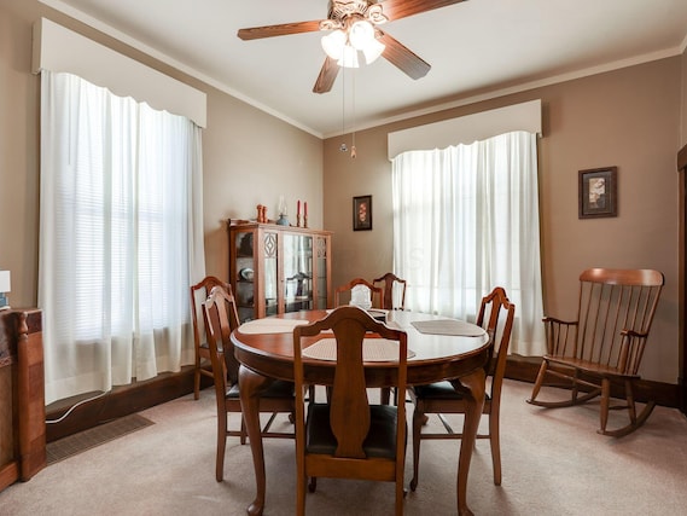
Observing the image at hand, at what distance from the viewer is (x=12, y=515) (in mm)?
1634

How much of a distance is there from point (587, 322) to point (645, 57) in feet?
7.26

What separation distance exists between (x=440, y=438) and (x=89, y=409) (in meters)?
2.30

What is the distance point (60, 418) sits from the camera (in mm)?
2289

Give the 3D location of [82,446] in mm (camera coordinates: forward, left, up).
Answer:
(2209, 1604, -1159)

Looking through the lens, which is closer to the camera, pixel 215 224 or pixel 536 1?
pixel 536 1

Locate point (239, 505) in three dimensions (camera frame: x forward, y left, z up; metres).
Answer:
(1.70, 0.49, -1.18)

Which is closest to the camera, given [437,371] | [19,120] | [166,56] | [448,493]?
[437,371]

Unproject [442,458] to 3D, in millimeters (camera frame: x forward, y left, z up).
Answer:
(2083, -580, -1173)

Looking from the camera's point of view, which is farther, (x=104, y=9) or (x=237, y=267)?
(x=237, y=267)

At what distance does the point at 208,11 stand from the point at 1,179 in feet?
5.35

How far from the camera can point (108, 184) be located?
2.50 m

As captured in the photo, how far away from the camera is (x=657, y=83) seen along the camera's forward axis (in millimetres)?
2851

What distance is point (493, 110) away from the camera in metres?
3.45

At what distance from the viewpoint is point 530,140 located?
10.8ft

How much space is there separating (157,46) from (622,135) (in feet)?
12.7

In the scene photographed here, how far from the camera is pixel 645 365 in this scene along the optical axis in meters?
2.90

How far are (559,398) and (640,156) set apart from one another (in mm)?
2100

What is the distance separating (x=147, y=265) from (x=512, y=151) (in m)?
3.34

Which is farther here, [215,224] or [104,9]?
[215,224]

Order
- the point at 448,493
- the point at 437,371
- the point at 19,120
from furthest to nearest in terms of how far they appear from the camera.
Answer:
the point at 19,120 → the point at 448,493 → the point at 437,371

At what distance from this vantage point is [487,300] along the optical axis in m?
2.26

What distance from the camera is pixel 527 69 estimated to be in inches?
122
